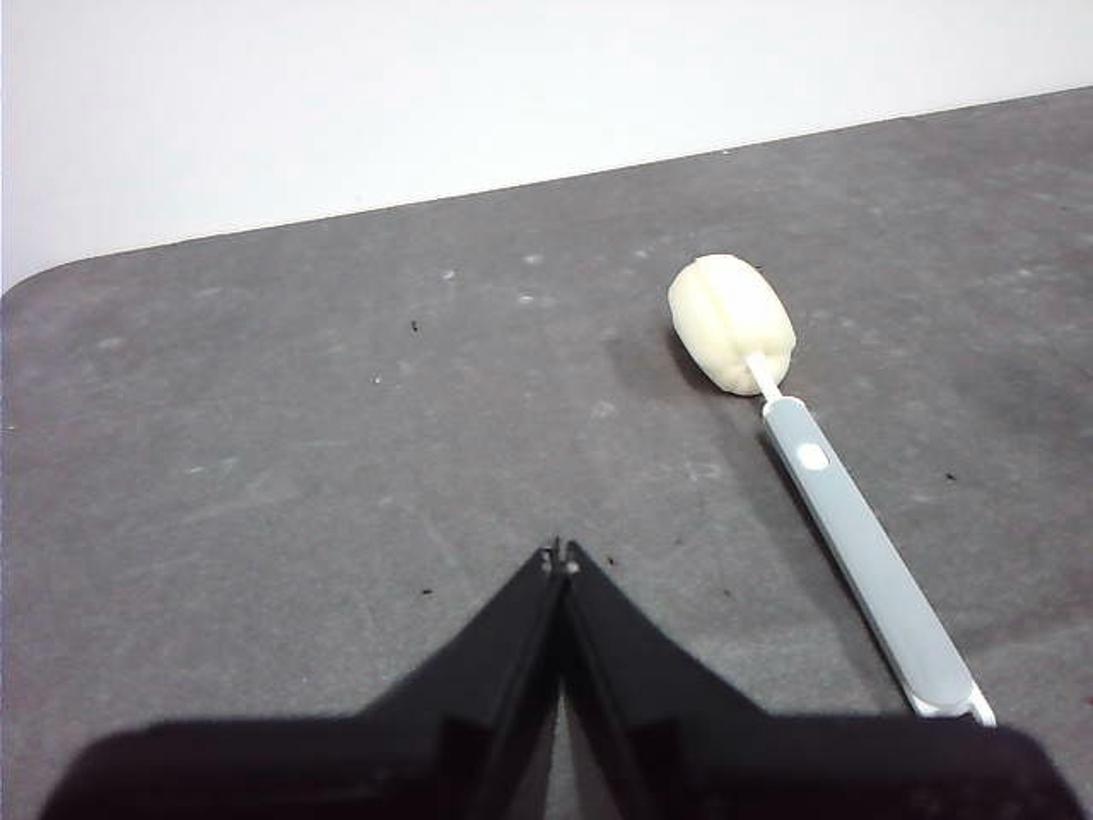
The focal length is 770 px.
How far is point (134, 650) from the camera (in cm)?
29.5
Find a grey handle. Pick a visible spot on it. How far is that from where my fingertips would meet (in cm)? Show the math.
Where the fingertips would meet: at (558, 567), depth ≈ 13.3 cm
Grey handle: at (931, 670), depth ≈ 23.2 cm
Forward = object depth − fingertip depth = 23.2 − 13.3 = 9.9 cm
Right of the fingertips ≈ 11.1 cm
Down from the fingertips ≈ 5.0 cm
Total distance = √(forward² + right² + down²) = √(9.9² + 11.1² + 5.0²) = 15.7 cm
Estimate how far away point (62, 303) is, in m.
0.623
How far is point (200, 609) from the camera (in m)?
0.309
